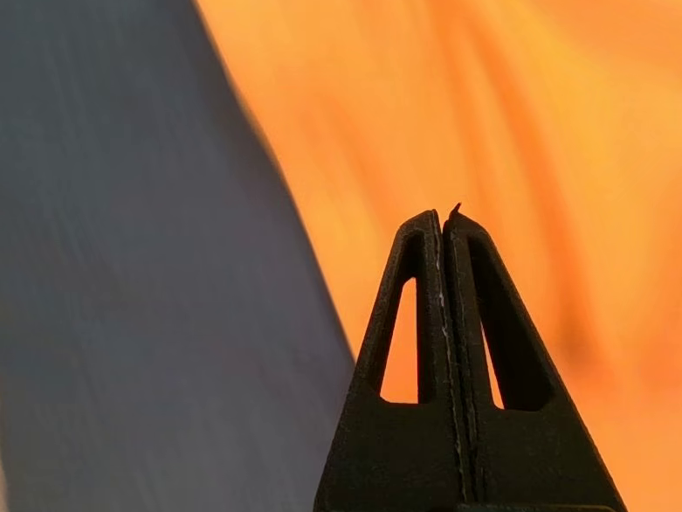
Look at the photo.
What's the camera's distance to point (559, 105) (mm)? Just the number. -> 167
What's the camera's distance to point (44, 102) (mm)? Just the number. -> 192
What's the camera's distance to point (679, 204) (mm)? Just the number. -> 167
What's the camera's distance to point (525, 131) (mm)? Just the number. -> 170
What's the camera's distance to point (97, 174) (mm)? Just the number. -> 193
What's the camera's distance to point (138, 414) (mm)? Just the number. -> 199
